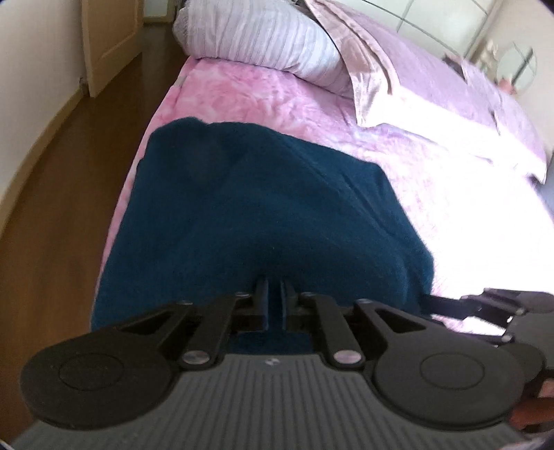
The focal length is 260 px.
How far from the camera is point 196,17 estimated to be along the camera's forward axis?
0.385 m

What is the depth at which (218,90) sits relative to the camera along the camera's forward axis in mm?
363

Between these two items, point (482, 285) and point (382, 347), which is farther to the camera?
point (482, 285)

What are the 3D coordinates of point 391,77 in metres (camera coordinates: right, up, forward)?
(0.230, 0.297, 0.408)

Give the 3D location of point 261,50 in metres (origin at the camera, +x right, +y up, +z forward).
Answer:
(-0.025, 0.364, 0.442)

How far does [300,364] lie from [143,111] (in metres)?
1.594

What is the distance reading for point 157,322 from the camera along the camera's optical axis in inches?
3.34

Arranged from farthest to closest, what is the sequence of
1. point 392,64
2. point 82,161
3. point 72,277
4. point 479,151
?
point 82,161
point 72,277
point 479,151
point 392,64

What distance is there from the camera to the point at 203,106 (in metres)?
0.332

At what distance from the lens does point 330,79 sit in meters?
0.491

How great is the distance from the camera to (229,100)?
0.351m

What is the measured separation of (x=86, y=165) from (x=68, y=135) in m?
0.344

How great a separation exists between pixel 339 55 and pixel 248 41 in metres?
0.196

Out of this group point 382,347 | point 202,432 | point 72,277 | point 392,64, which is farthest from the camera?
point 72,277

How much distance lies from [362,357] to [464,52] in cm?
252.5

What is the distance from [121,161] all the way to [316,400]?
1.296 m

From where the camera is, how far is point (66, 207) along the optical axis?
0.862 m

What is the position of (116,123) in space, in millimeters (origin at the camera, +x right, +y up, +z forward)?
(-874, 589, 1180)

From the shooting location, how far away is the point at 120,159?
1061mm

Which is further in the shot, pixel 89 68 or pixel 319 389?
pixel 89 68

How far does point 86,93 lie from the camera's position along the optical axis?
3.959 ft

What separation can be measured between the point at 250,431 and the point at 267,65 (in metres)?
0.573
